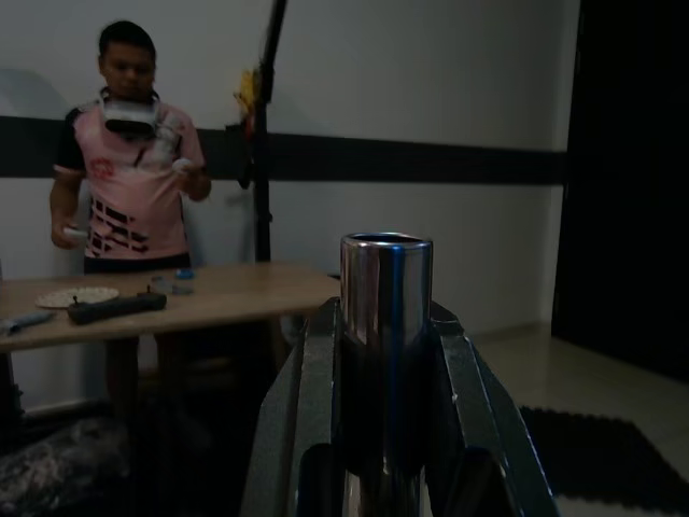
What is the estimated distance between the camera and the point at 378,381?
7.9 cm

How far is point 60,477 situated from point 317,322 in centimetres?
140.3

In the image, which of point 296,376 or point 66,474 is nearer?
point 296,376

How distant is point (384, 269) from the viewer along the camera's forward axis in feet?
0.248

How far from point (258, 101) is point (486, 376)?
156.7 cm

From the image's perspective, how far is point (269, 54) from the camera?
1.365 m

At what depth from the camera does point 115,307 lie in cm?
83.5

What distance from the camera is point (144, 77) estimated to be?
1.144m

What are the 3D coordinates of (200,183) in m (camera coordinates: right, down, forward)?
(-0.410, -0.219, 1.244)

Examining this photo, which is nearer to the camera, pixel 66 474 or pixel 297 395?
pixel 297 395

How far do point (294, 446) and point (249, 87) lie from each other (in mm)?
1638

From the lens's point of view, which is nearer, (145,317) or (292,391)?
(292,391)

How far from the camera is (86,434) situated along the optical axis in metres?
1.216

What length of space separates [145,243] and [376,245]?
1319 millimetres

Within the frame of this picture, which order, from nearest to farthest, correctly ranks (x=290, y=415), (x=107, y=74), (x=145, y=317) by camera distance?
(x=290, y=415) < (x=145, y=317) < (x=107, y=74)

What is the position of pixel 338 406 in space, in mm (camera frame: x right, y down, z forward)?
(-1, 24, 70)

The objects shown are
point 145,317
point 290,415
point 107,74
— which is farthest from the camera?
point 107,74

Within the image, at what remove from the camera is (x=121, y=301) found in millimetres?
855

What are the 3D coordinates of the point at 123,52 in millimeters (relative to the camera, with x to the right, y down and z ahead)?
(-564, -533, 1096)

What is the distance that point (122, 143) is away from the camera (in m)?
1.196

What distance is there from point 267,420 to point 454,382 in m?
0.032

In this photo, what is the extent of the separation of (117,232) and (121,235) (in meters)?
0.013

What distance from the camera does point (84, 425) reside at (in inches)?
48.23
